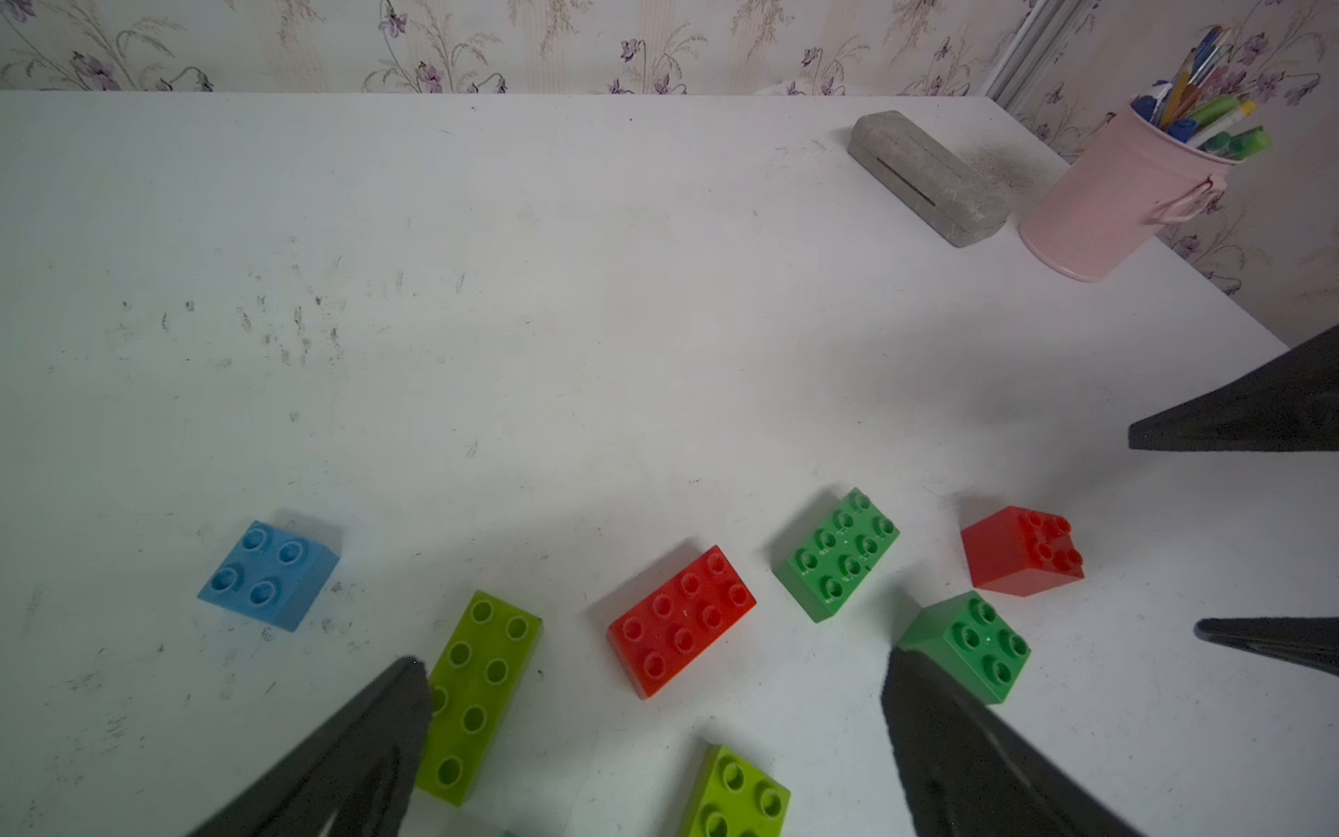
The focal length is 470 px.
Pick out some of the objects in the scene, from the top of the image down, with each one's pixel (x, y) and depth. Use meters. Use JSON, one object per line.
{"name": "pink metal bucket", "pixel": [1132, 180], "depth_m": 0.389}
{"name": "gray rectangular block", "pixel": [955, 200], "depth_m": 0.425}
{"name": "red toy brick", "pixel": [1015, 551], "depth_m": 0.247}
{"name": "green toy brick", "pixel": [828, 568], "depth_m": 0.234}
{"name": "blue toy brick", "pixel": [273, 575], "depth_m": 0.190}
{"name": "red toy brick", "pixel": [662, 634], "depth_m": 0.206}
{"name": "green toy brick", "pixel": [964, 634], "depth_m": 0.204}
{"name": "lime green toy brick", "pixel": [474, 681], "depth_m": 0.182}

